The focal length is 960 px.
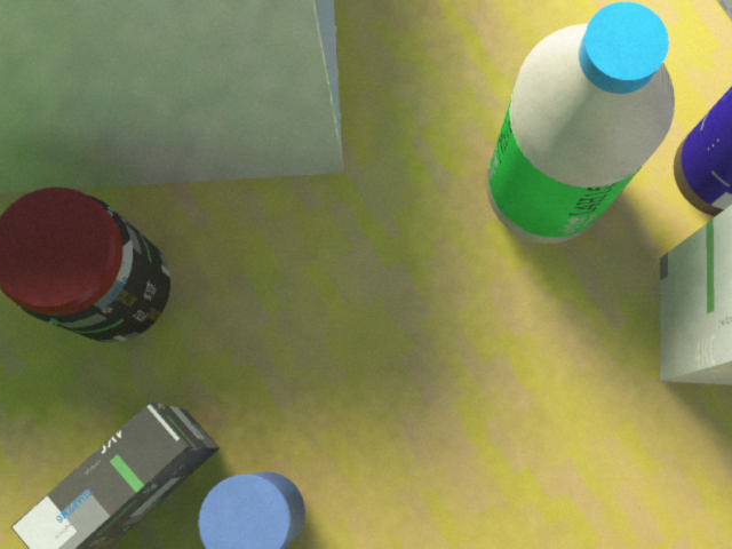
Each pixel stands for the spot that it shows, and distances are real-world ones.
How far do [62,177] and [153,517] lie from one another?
0.183 meters

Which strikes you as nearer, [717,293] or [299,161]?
[717,293]

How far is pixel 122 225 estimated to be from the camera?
0.441 metres

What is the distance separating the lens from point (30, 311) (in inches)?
17.12

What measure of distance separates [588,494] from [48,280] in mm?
284

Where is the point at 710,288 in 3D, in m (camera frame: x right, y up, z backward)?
(0.154, -0.006, -0.425)

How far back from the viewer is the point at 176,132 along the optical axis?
1.477 ft

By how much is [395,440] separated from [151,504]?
12.6 centimetres

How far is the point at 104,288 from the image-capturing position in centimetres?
42.5

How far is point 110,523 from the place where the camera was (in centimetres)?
43.2

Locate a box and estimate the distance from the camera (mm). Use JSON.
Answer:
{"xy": [119, 482], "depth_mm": 426}

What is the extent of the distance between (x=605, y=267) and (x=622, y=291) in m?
0.016

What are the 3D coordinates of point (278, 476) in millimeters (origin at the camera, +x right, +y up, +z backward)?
(-43, -100, -481)

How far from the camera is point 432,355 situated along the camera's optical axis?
508 millimetres

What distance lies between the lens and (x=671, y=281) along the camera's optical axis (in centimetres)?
48.8

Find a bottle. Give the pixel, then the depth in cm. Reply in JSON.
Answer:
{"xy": [581, 122], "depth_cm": 37.2}

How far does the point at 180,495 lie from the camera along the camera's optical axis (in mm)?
499

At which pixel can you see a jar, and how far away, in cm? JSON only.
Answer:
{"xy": [78, 265], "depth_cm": 41.9}
